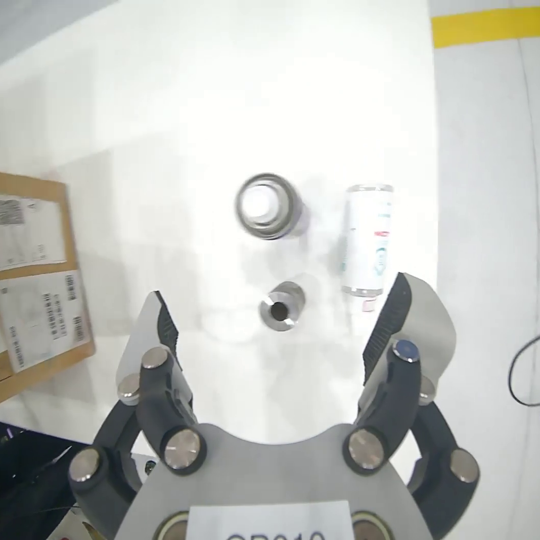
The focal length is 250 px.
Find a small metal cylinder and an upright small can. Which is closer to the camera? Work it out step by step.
Small metal cylinder: at (282, 306), depth: about 22.3 cm
Upright small can: at (268, 212), depth: about 14.8 cm
Compare the depths: 14.8 < 22.3
Closer: upright small can
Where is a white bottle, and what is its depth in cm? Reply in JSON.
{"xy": [368, 241], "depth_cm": 20.6}
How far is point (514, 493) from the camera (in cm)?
73.9
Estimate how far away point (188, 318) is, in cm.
29.7
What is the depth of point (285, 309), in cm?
22.2
